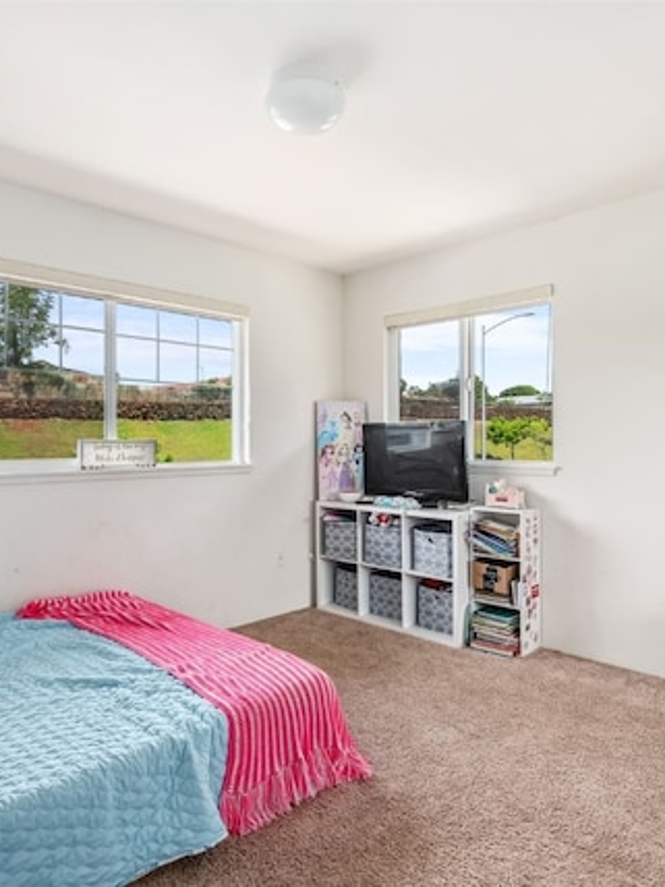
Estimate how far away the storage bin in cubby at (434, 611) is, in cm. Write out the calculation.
Opposite edges: (435, 581), (435, 632)
Real size ≈ 31.1 cm
Size in pixels = 632 - 581 = 51 px
Focal length ≈ 600 px
Distance from the camera = focal length * real size / size in pixels = 600 * 31.1 / 51 = 365.9 cm
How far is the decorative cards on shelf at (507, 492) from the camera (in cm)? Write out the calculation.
Opposite edges: (484, 495), (526, 496)
Real size ≈ 24.6 cm
Size in pixels = sqrt((526 - 484)^2 + (496 - 495)^2) = 42 px
Distance from the camera = focal length * real size / size in pixels = 600 * 24.6 / 42 = 351.4 cm
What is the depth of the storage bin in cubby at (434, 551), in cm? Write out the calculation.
Opposite edges: (431, 524), (431, 576)
Real size ≈ 31.1 cm
Size in pixels = 576 - 524 = 52 px
Distance from the camera = focal length * real size / size in pixels = 600 * 31.1 / 52 = 358.8 cm
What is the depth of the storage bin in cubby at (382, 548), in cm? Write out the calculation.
Opposite edges: (382, 525), (382, 567)
Real size ≈ 26.7 cm
Size in pixels = 567 - 525 = 42 px
Distance from the camera = focal length * real size / size in pixels = 600 * 26.7 / 42 = 381.4 cm
